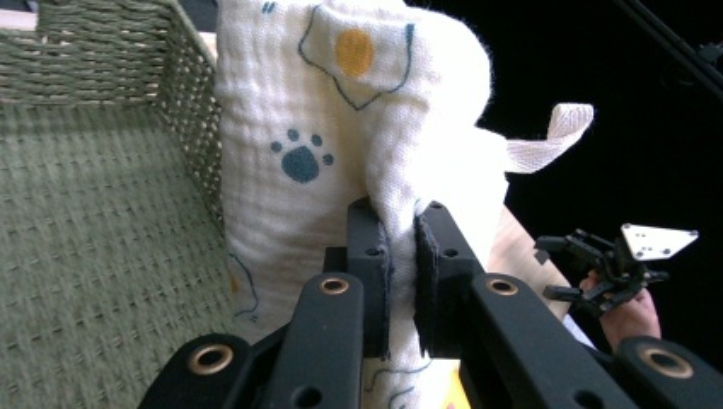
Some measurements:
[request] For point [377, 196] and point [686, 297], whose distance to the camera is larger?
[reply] point [686, 297]
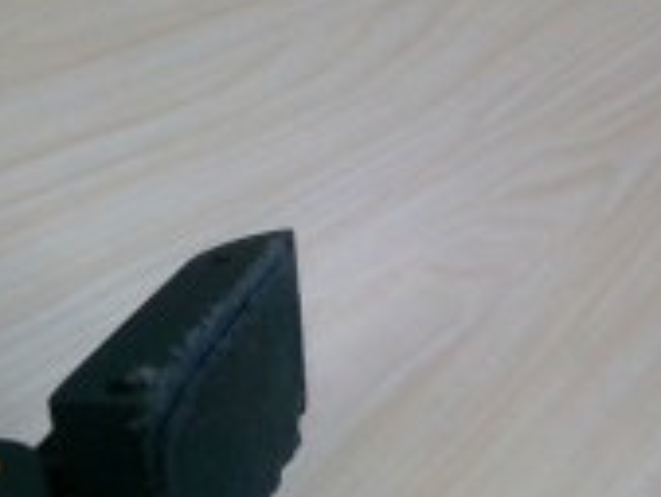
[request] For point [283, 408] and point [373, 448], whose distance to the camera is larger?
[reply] point [373, 448]
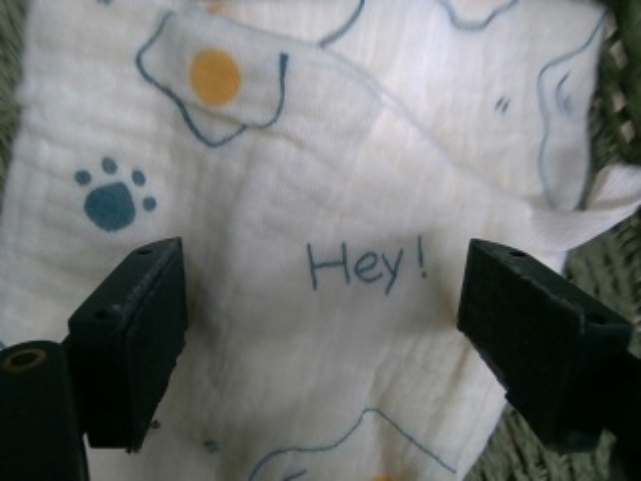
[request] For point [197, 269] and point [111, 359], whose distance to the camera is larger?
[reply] point [197, 269]
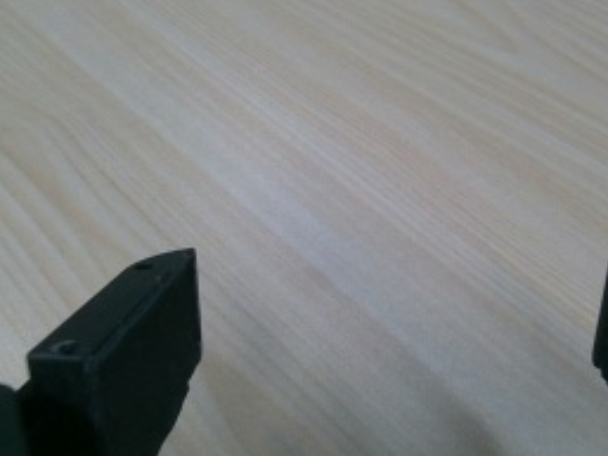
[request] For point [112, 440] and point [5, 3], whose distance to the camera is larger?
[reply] point [5, 3]
